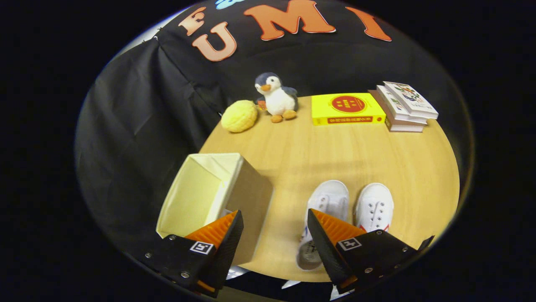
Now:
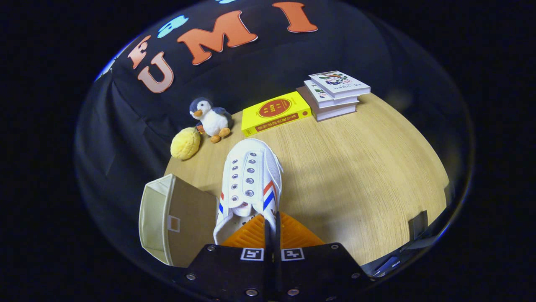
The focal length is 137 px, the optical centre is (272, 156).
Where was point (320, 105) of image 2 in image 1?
[396, 117]
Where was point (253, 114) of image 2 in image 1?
[325, 104]
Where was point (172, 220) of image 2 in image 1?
[226, 215]
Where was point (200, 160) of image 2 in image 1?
[255, 137]
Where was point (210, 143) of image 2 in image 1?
[268, 121]
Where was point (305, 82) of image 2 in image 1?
[379, 87]
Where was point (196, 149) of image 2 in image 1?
[251, 125]
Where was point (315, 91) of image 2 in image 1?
[392, 100]
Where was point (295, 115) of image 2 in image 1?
[370, 118]
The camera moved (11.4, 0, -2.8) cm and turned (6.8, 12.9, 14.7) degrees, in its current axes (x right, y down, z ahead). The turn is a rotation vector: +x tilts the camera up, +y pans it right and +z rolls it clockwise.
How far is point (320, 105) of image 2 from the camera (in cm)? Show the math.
Same point in image 1: (396, 117)
Lens distortion: too large to triangulate
Estimated depth ~ 40.0 cm
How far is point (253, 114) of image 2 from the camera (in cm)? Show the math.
Same point in image 1: (325, 104)
Lens distortion: too large to triangulate
Estimated depth ~ 52.1 cm
